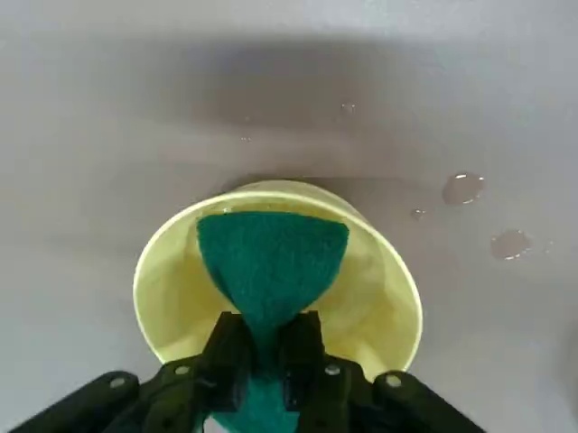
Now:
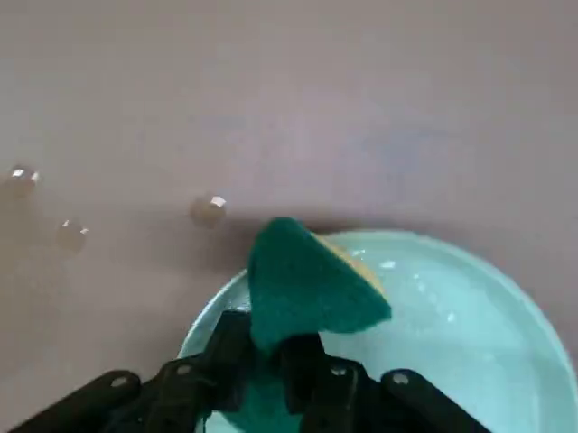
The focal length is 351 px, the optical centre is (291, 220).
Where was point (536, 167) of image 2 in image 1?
out of view
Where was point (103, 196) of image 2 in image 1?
[563, 205]
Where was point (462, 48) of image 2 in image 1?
out of view
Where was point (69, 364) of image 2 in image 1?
[478, 352]
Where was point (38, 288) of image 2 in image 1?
[461, 292]
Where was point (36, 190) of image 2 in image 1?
[480, 200]
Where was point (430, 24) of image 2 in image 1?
out of view
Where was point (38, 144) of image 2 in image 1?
[494, 149]
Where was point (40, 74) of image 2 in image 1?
[518, 58]
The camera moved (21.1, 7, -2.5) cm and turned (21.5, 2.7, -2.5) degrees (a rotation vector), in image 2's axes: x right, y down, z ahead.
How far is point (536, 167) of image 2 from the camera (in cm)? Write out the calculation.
Match in image 1: out of view, so can't triangulate
Depth by eye ≈ 16.3 cm
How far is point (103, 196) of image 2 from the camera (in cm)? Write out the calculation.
Match in image 1: (563, 205)
Lens distortion: small
Corrected for the turn = (563, 205) rotated by (-21.5, -2.7, 2.5) degrees = (551, 352)
Disparity in x = 551 - 103 = 448 px
Pixels from centre = 551 - 291 = 260 px
Depth = (focal length · move right - pixels from centre · move ahead) / disparity = (351 · 21.1 - 260 · (-2.5)) / 448 = (7406.1 - (-650)) / 448 = 8056.1 / 448 = 18.0 cm
